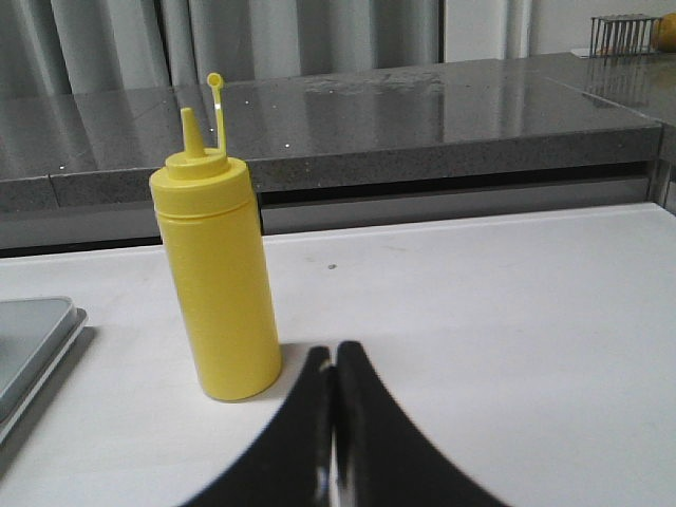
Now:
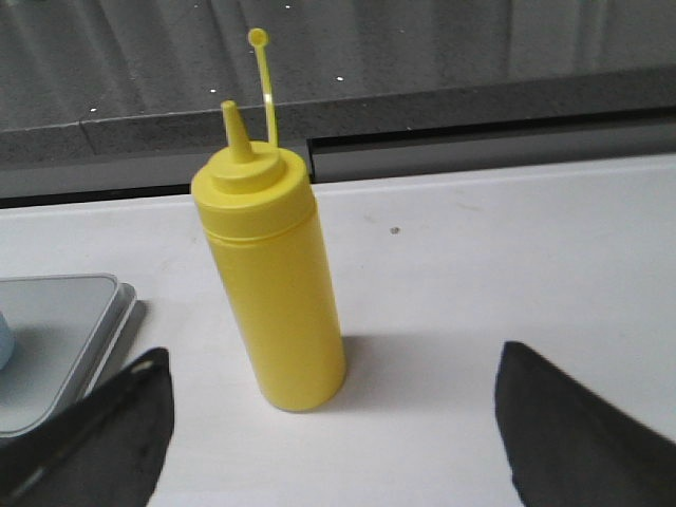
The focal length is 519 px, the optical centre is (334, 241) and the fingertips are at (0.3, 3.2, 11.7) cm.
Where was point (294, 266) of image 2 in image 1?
[234, 245]
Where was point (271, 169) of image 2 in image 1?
[218, 161]
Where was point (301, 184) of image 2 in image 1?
[243, 175]
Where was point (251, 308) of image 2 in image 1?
[195, 287]
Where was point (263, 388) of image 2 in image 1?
[202, 378]
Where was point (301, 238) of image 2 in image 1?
[241, 221]
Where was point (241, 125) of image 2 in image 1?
[196, 129]
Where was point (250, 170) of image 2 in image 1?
[201, 161]
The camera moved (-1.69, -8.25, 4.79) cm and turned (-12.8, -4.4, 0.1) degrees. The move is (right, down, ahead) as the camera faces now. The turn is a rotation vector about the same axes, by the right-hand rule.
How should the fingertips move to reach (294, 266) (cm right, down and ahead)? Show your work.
Same point in image 1: (234, 245)
Lens distortion: small
Without the rotation = (234, 245) rotated by (12.8, 4.4, -0.1) degrees = (273, 128)
Parallax in y = 128 - 266 = -138 px
Pixels from centre = 128 - 241 = -113 px
Depth = (focal length * move down - pixels from centre * move ahead) / parallax = (519 * (-8.25) - (-113) * 4.79) / (-138) = (-4281.75 - (-541.27)) / (-138) = -3740.48 / (-138) = 27.1 cm
Right of the camera = (x - centre x) * depth / focal length = (294 - 334) * 27.1 / 519 = -2.1 cm
Down from the camera = (y - centre y) * depth / focal length = (266 - 241) * 27.1 / 519 = 1.3 cm
From the fingertips = (right, down, depth) - fingertips = (-2.1, 1.3, 27.1) - (0.3, 3.2, 11.7) = (-2.4, -1.9, 15.4) cm
Between the fingers? no
